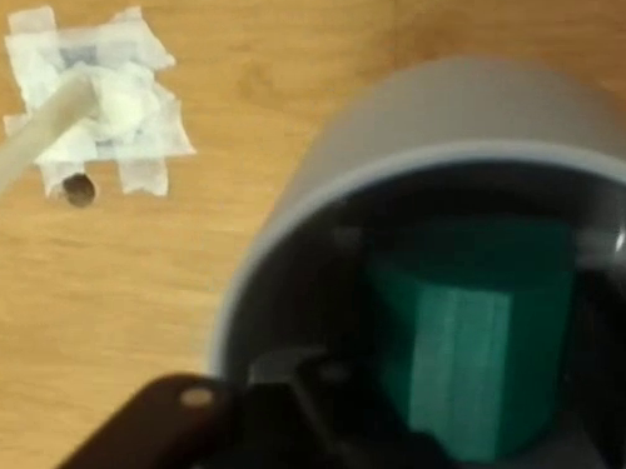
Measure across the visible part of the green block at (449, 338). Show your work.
Real span ≈ 3.1 cm
Endpoints: (377, 338), (565, 338)
Apparent span = 565 − 377 = 188 px
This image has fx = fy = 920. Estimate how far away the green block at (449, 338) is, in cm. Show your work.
Distance = focal length × real span / apparent span = 920 × 3.1 / 188 = 15.2 cm
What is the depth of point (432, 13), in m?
0.184
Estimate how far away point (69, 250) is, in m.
0.233
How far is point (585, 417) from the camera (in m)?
0.157
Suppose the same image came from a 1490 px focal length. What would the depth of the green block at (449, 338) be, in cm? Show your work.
Distance = focal length × real span / apparent span = 1490 × 3.1 / 188 = 24.6 cm
